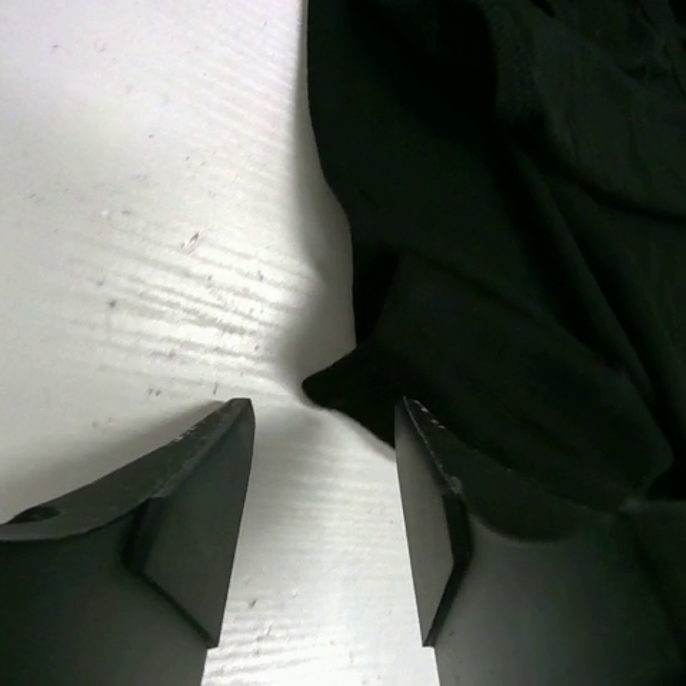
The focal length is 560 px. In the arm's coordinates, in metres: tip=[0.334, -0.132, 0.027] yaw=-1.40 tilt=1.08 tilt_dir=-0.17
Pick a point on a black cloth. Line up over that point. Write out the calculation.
Black cloth: at (566, 177)
Where the gripper would land: (293, 412)
Error right in the image ≈ 0.109 m
Error up in the image ≈ 0.089 m
Image right, in the arm's axes = (cos(yaw), sin(yaw)) = (cos(-1.40), sin(-1.40)) = (0.170, -0.985)
Image up, in the arm's axes = (-sin(yaw), cos(yaw)) = (0.985, 0.170)
Move = error right · image right + error up · image up = 0.109 · (0.170, -0.985) + 0.089 · (0.985, 0.170) = (0.106, -0.092) m
Goal = tip + move = (0.334, -0.132) + (0.106, -0.092) = (0.440, -0.224) m
Distance to move = √(0.106² + (-0.092)²) = 0.140 m
Lined up already (within 0.02 m)? 0.140 ≥ 0.02, so no
